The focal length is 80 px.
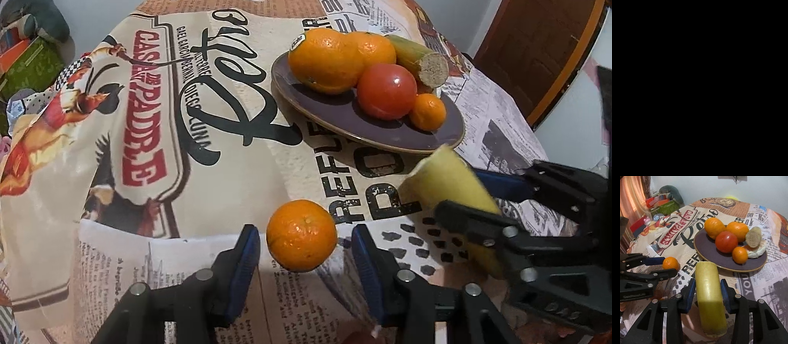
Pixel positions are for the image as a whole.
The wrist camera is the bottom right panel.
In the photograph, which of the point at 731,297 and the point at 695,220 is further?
the point at 695,220

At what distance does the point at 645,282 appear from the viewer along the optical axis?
91 millimetres

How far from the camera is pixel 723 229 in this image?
175 millimetres

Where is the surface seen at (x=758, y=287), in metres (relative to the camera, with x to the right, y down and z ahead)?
(0.107, 0.053, 0.124)

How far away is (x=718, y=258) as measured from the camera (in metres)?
0.163

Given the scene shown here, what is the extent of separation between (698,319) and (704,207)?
1.538 feet

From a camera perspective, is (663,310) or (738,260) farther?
(738,260)

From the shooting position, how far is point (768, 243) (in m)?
0.185

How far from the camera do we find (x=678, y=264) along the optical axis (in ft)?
0.554

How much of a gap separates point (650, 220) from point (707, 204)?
717 mm

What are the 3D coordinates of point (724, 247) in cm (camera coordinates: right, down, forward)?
(4.0, -2.5, 15.4)

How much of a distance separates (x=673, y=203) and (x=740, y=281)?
161.1cm

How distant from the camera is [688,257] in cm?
19.2

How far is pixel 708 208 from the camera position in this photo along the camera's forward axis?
0.355 metres

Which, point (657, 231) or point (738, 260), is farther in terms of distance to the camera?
point (657, 231)

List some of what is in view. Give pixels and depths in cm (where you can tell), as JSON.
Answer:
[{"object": "loose mandarin", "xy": [670, 264], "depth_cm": 15.5}, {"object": "white woven coaster", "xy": [757, 252], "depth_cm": 14.9}, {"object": "printed newspaper-style cloth", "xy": [781, 279]}, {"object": "small mandarin", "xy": [740, 255], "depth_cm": 13.6}, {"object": "red tomato", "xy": [726, 241], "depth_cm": 15.0}, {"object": "dark purple plate", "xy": [704, 248], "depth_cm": 18.1}]

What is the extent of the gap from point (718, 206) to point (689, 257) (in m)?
0.339

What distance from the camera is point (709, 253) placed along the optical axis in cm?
17.1
